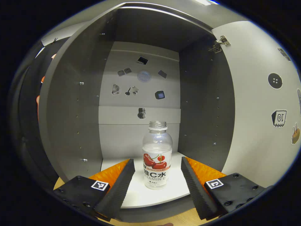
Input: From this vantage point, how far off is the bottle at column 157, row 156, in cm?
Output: 17.8 centimeters
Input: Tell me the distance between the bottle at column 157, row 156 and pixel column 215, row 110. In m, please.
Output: 0.238 meters
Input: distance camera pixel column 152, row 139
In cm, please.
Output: 18.9 centimeters
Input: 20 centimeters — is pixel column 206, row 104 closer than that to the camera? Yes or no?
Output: no
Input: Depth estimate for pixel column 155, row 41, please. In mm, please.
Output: 374 millimeters
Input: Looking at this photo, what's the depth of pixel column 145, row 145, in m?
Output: 0.193 meters
